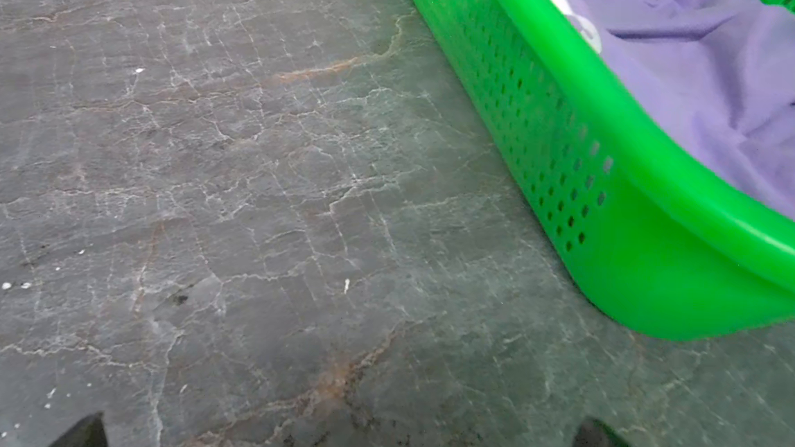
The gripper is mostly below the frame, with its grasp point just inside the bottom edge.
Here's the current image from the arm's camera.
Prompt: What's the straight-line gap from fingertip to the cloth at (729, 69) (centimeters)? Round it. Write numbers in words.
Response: Twenty-six centimetres

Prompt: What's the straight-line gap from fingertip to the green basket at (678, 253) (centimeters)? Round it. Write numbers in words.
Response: Eleven centimetres

